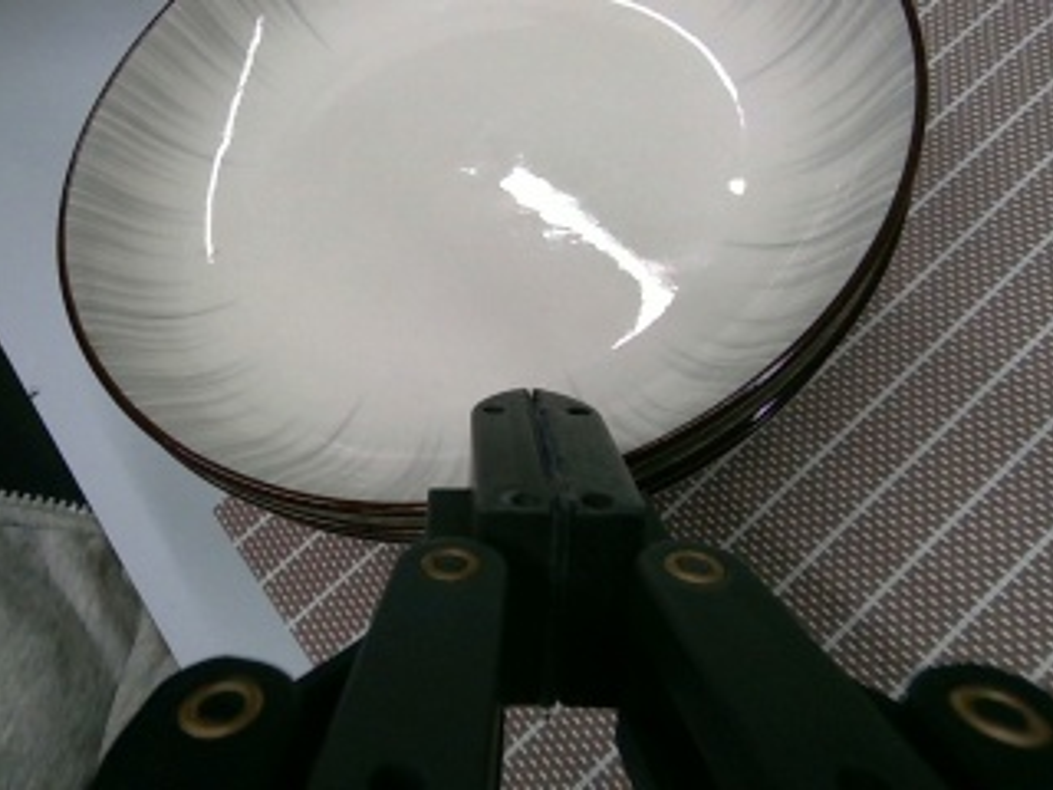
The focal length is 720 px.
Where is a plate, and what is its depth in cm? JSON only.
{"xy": [426, 205], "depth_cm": 18.7}
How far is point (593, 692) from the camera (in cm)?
7.4
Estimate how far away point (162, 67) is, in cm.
18.9
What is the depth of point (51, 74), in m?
0.27
